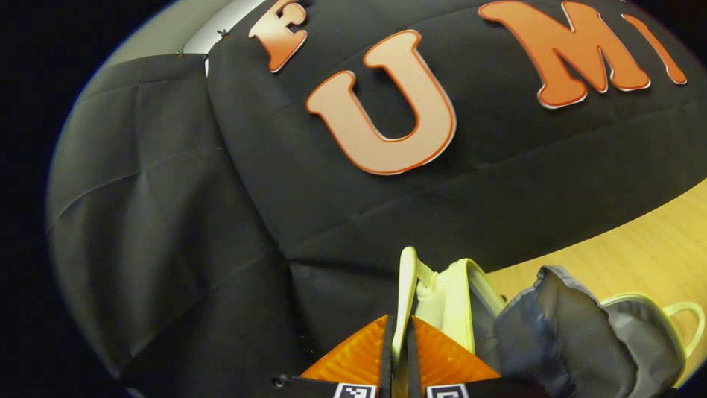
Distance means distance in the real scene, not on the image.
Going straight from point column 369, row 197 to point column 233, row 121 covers 52 cm.
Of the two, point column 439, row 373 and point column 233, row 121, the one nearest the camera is point column 439, row 373.
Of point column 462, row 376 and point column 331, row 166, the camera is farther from point column 331, row 166.
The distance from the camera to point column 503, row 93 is 37 cm.
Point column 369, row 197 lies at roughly 57 cm from the camera.
